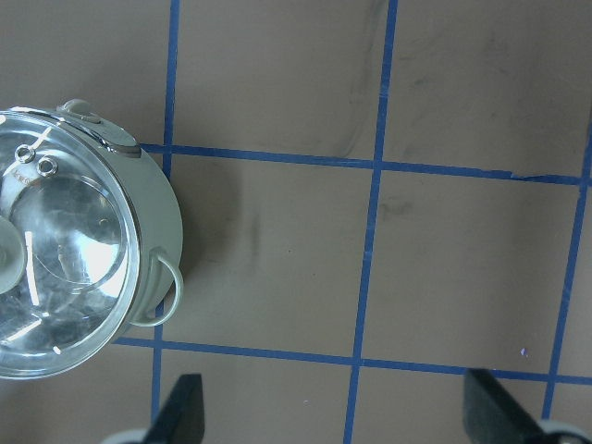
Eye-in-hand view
From the lens, pixel column 573, row 364 is about 51.3 cm away.
The estimated depth of pixel column 572, row 157 from the camera is 48.3 cm.
The distance between the lens and pixel column 455, row 250 is 50.1 cm.
From the lens, pixel column 402, row 190 is about 49.4 cm away.
